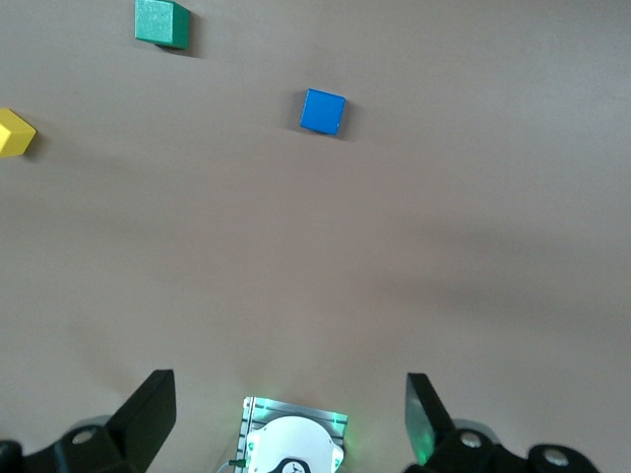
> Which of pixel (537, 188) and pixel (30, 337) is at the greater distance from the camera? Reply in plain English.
Of pixel (537, 188) and pixel (30, 337), the more distant from the viewpoint is pixel (30, 337).
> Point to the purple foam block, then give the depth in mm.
I don't see any purple foam block in this image.
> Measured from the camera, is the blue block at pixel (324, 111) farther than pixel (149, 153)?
No.
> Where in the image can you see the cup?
I'd need a view that shows the cup, and this one doesn't.
